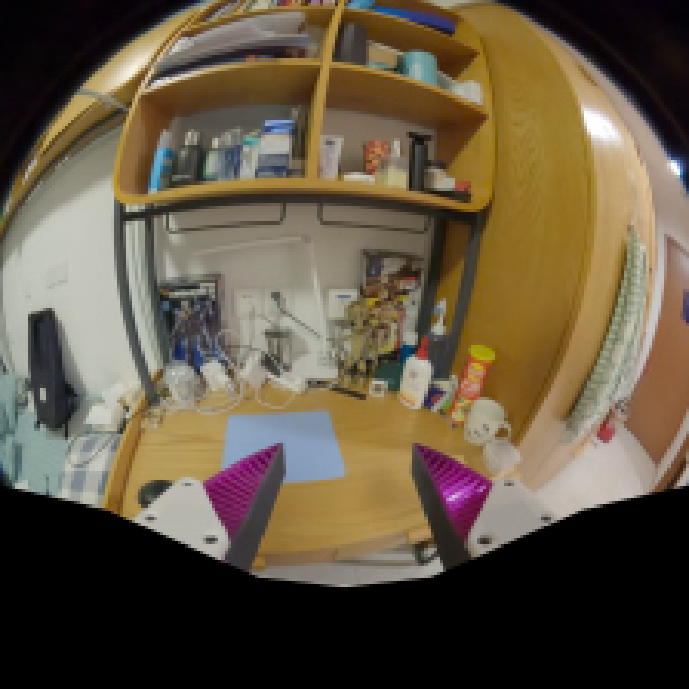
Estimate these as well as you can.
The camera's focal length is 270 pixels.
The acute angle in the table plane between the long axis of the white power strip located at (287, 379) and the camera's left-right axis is 26°.
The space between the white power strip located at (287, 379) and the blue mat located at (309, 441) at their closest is 7.5 cm.
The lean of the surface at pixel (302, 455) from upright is 90°.
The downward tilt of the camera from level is 29°.
